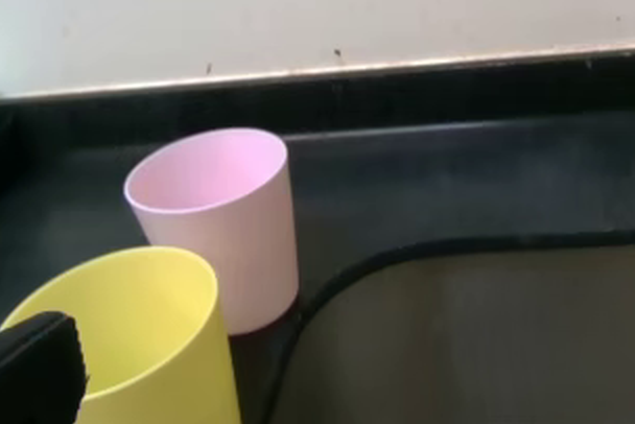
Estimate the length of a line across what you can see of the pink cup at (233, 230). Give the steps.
True size ~ 6.7 cm
Opposite edges: (147, 239), (292, 225)
Size in pixels = sqrt((292 - 147)**2 + (239 - 225)**2) = 146 px
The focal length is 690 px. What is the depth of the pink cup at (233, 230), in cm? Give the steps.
Depth = focal length * true size / size in pixels = 690 * 6.7 / 146 = 31.7 cm
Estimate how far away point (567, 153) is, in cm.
45.3
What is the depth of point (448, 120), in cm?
51.3
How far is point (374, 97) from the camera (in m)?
0.510
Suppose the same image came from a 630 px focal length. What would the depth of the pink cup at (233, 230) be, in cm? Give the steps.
Depth = focal length * true size / size in pixels = 630 * 6.7 / 146 = 28.9 cm
